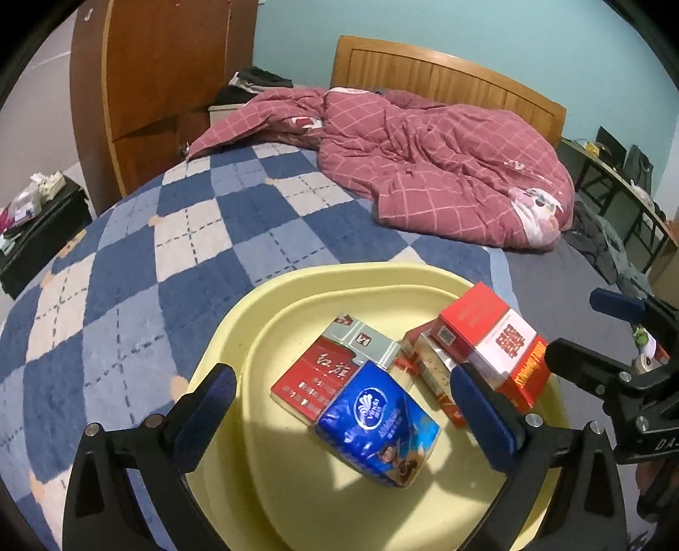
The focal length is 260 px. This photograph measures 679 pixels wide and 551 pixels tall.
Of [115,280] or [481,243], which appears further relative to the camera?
[481,243]

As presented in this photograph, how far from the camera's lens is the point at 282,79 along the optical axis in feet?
3.079

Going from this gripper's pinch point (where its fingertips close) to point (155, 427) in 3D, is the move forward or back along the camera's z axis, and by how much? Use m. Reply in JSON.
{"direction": "back", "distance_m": 0.072}

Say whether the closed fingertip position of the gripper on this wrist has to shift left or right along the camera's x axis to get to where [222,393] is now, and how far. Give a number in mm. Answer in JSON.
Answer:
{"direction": "left", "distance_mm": 47}

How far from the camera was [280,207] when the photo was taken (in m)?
0.362

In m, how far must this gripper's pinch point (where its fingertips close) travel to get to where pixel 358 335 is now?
0.073

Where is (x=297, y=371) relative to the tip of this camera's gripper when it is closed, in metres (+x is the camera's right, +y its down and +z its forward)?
(-0.031, 0.019, 0.046)

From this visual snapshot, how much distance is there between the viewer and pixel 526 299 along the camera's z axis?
0.912 ft

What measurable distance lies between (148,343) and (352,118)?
535 mm

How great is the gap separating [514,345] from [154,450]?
0.638ft

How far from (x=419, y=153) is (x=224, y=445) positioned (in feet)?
1.866

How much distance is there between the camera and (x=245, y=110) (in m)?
0.483

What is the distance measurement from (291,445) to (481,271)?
11.78 inches

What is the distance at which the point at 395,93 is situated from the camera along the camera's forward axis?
3.022 ft

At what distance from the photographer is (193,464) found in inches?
2.41

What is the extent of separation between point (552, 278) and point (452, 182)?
228 millimetres

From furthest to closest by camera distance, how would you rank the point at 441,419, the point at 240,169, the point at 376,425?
the point at 240,169
the point at 441,419
the point at 376,425

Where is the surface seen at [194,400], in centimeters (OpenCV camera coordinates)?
(-5.1, 3.7, 7.6)

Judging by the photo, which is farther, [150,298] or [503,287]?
[503,287]

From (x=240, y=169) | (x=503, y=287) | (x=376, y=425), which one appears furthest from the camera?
(x=240, y=169)

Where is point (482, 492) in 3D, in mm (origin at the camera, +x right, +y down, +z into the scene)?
(105, 149, 135)

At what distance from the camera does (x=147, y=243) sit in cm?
27.3

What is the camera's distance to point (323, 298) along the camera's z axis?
21.9cm

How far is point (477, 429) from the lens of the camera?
7.9 cm

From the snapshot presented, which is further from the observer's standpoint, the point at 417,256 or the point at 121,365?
the point at 417,256

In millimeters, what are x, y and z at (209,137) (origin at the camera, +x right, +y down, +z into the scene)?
(-296, -349, 461)

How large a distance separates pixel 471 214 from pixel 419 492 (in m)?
0.360
